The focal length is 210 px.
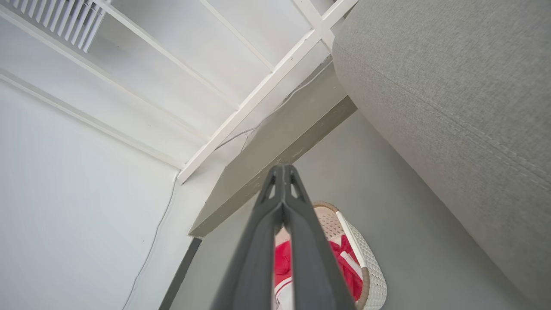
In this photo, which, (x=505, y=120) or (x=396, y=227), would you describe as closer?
(x=505, y=120)

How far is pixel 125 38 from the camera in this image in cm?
80.0

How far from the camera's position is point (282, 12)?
0.841 m

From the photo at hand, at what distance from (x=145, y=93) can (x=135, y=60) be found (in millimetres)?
137

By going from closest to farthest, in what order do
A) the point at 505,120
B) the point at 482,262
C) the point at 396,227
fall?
the point at 505,120 < the point at 482,262 < the point at 396,227

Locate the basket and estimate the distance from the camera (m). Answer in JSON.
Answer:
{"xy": [372, 276], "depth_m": 0.325}

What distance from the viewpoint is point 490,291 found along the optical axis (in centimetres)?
30.3

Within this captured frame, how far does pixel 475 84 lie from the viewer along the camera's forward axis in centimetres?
16.2

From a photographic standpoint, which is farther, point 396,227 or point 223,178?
point 223,178

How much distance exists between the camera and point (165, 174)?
929mm

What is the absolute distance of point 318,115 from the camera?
0.735 m

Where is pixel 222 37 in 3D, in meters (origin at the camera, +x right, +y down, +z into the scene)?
(-0.221, -0.482, 0.861)

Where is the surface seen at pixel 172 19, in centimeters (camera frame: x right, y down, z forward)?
(-40.0, -52.0, 79.2)

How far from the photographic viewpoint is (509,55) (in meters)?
0.145

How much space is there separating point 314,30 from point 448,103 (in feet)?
1.991

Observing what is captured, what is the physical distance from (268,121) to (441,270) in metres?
0.812

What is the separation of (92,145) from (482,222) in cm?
106.3

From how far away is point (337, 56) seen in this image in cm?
39.9
